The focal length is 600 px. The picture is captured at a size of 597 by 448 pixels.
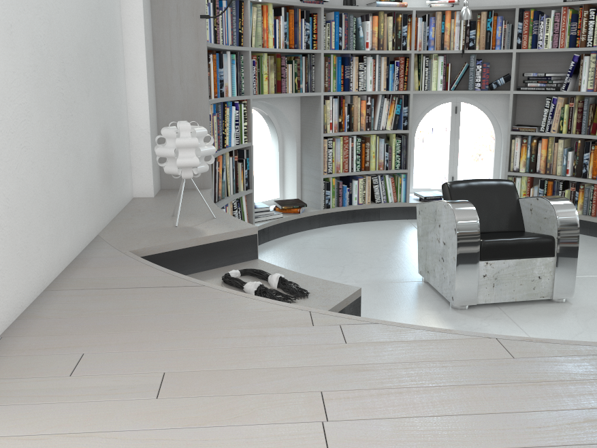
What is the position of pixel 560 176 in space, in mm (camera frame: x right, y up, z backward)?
(2420, 438, -5554)

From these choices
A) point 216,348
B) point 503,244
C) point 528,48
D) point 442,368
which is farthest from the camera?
point 528,48

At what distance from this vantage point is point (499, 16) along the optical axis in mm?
5793

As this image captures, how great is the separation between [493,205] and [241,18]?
2.38 meters

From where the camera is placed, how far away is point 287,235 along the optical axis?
553 centimetres

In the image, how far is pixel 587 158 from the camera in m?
5.39

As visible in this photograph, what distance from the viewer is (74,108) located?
8.54 feet

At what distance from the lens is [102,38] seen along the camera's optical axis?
10.1ft

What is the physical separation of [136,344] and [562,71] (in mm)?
5199

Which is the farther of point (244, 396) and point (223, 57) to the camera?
point (223, 57)

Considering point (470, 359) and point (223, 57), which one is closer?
point (470, 359)

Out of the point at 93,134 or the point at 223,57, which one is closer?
the point at 93,134

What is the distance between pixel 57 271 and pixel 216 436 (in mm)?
1316

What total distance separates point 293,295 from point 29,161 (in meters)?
1.17

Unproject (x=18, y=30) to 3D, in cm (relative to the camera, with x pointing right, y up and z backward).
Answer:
(-93, 64, -199)

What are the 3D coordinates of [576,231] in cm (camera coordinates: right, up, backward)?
(175, -5, -379)

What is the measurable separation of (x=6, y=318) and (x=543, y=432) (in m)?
1.55

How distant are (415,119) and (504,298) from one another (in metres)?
2.85

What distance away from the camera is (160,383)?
155cm

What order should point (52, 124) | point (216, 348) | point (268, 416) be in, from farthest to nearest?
point (52, 124) → point (216, 348) → point (268, 416)

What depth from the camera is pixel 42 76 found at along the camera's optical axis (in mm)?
2215

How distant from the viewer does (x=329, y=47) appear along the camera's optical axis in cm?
551

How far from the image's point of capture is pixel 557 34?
5.35 m
